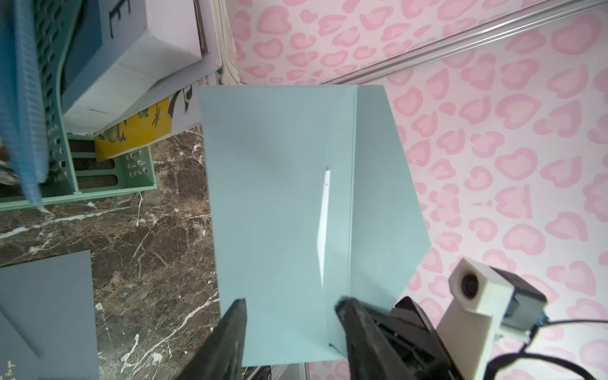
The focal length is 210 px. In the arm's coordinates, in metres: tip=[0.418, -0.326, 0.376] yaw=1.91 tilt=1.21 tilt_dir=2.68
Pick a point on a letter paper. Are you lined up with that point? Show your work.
Letter paper: pixel (324, 227)
Where the gripper would land if lowered straight down: (38, 269)
Offset right in the image ≈ 0.060 m
Offset up in the image ≈ 0.038 m
Image right, in the arm's axes = (cos(yaw), sin(yaw)) = (cos(1.91), sin(1.91)) = (-0.333, 0.943)
Image up, in the arm's axes = (-sin(yaw), cos(yaw)) = (-0.943, -0.333)
Move = offset right · image right + offset up · image up = 0.060 · (-0.333, 0.943) + 0.038 · (-0.943, -0.333) = (-0.056, 0.044) m
New position = tip + move = (0.418, -0.326) + (-0.056, 0.044) = (0.362, -0.282) m
Length of the move = √((-0.056)² + 0.044²) = 0.071 m
Lined up (within 0.02 m)? 0.071 ≥ 0.02, so no
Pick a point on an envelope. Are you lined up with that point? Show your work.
Envelope: pixel (280, 213)
Where the gripper would land if lowered straight down: (38, 269)
Offset right in the image ≈ 0.040 m
Offset up in the image ≈ 0.046 m
Image right, in the arm's axes = (cos(yaw), sin(yaw)) = (cos(1.91), sin(1.91)) = (-0.333, 0.943)
Image up, in the arm's axes = (-sin(yaw), cos(yaw)) = (-0.943, -0.333)
Move = offset right · image right + offset up · image up = 0.040 · (-0.333, 0.943) + 0.046 · (-0.943, -0.333) = (-0.057, 0.022) m
New position = tip + move = (0.418, -0.326) + (-0.057, 0.022) = (0.361, -0.304) m
Length of the move = √((-0.057)² + 0.022²) = 0.061 m
Lined up (within 0.02 m)? 0.061 ≥ 0.02, so no
